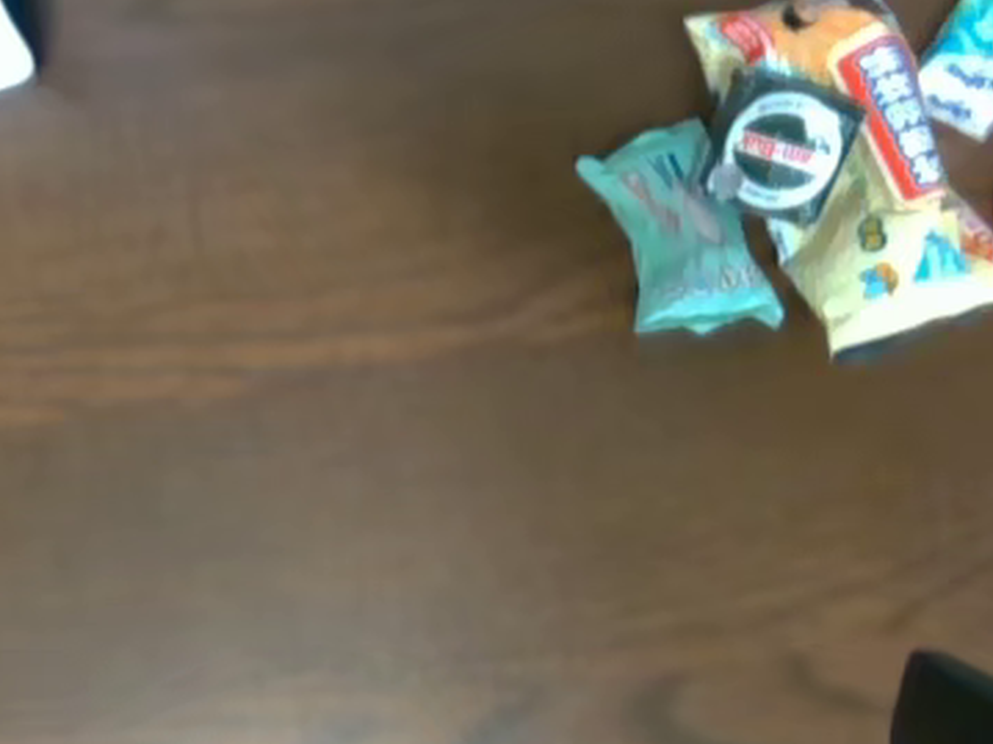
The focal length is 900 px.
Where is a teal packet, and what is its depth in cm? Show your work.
Pixel: (703, 283)
Edges: (642, 136), (713, 328)
Apparent size = √((713 − 642)² + (328 − 136)²) = 205 px
Real size ≈ 11.0 cm
Distance from the camera = focal length × real size ÷ apparent size = 900 × 11.0 ÷ 205 = 48.3 cm
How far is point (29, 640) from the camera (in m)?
0.462
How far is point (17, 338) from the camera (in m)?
0.500
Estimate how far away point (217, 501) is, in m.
0.473
